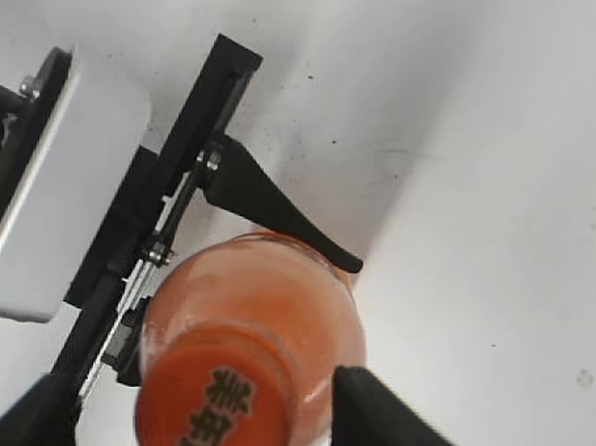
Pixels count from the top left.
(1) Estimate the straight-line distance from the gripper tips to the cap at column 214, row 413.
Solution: Around 0.010 m to the cap at column 214, row 413.
